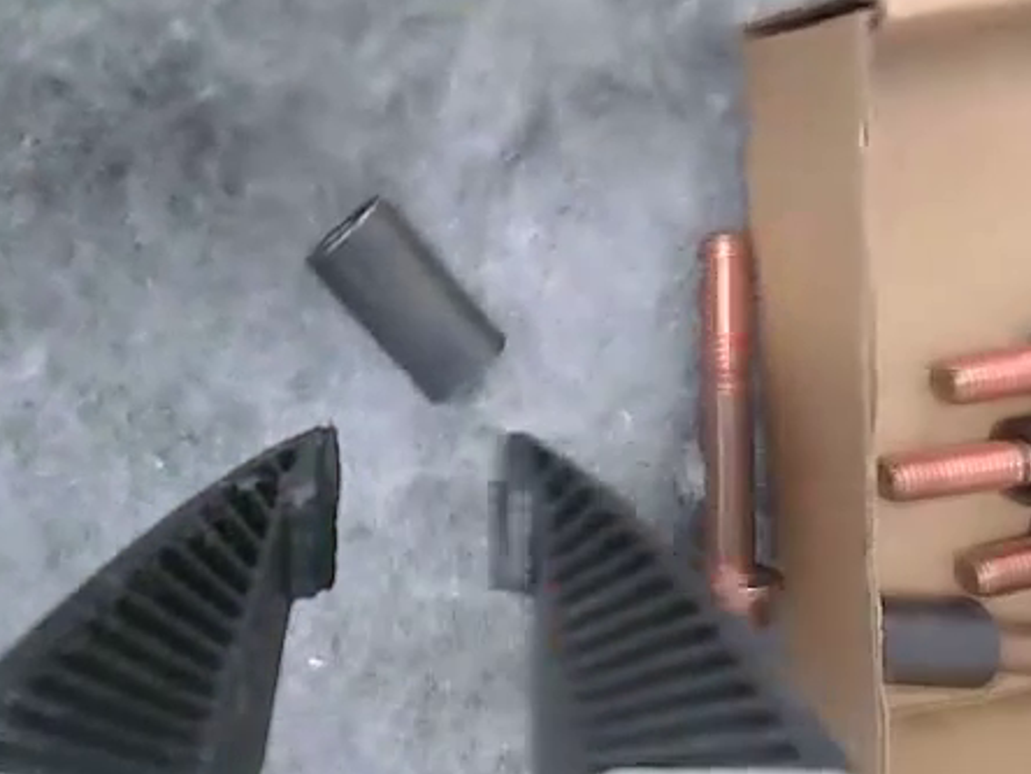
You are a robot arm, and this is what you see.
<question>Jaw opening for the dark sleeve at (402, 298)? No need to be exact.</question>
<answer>~0.02 m</answer>
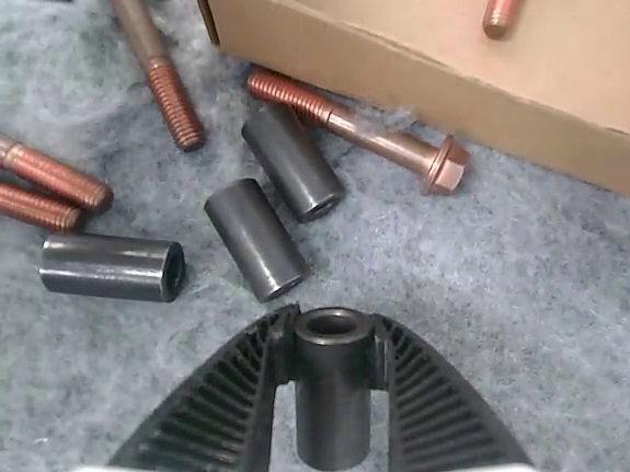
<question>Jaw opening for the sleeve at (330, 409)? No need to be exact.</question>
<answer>~0.02 m</answer>
